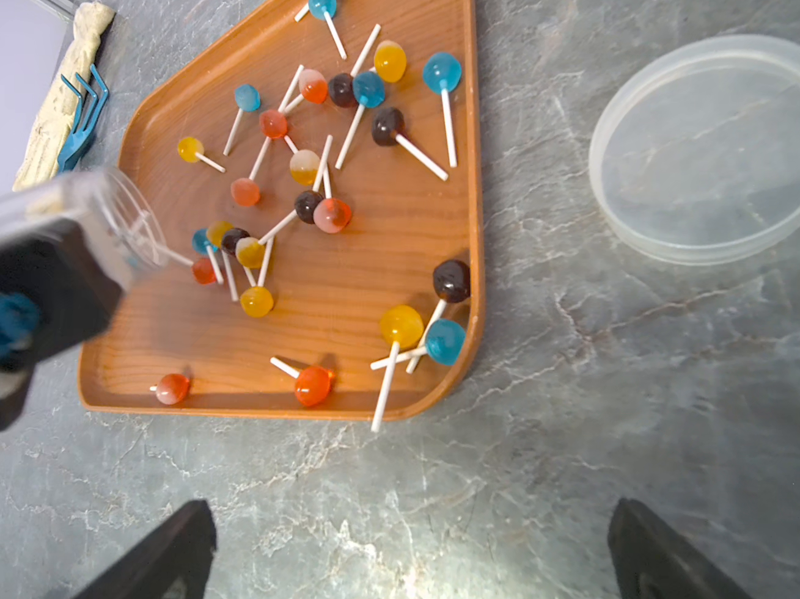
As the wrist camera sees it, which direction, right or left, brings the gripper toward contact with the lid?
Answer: right
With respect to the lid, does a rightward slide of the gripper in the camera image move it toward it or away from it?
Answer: toward it
